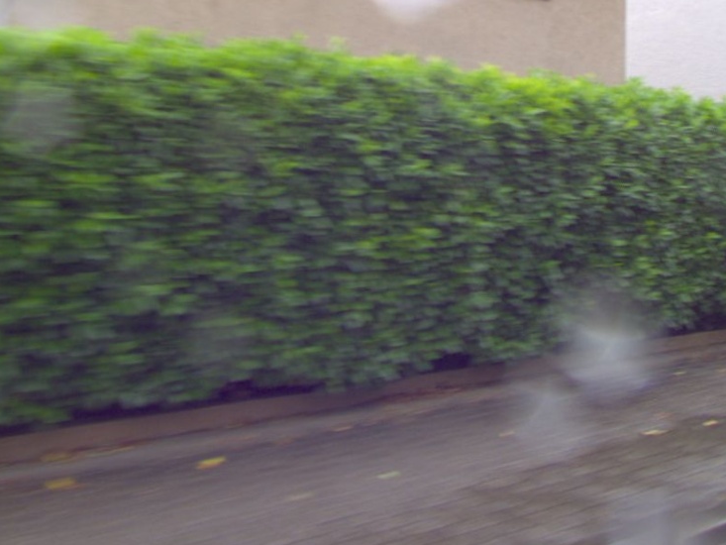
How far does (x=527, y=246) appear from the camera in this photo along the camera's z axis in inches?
273

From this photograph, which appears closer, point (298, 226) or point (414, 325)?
point (298, 226)

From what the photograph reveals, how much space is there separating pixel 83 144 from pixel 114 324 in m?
0.90

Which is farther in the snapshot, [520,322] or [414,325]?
[520,322]

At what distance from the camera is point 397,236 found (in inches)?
244

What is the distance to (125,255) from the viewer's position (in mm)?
4968

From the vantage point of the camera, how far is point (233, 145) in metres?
5.39

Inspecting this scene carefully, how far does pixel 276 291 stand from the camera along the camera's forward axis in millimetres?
5610

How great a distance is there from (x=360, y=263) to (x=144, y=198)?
1.45m

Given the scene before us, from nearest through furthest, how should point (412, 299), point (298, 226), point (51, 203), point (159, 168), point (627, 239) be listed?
point (51, 203) < point (159, 168) < point (298, 226) < point (412, 299) < point (627, 239)

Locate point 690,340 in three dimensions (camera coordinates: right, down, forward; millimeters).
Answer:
(2880, 571, 8724)

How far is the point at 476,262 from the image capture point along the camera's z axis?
651 cm

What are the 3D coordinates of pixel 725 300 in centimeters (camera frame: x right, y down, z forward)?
(323, 23, 883)

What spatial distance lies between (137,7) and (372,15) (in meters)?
3.22

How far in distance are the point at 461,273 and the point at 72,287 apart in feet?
8.67

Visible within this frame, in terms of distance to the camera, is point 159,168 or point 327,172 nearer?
point 159,168

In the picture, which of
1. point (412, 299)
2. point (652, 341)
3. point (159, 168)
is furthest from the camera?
point (652, 341)

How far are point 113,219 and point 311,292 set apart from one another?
1.31m

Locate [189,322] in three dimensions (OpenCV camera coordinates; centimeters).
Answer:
(-93, 25, 534)

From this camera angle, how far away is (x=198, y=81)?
17.6 feet

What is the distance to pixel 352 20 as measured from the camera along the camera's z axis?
11.8 meters

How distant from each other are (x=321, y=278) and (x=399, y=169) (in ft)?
2.82

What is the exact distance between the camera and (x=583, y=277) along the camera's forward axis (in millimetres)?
7504
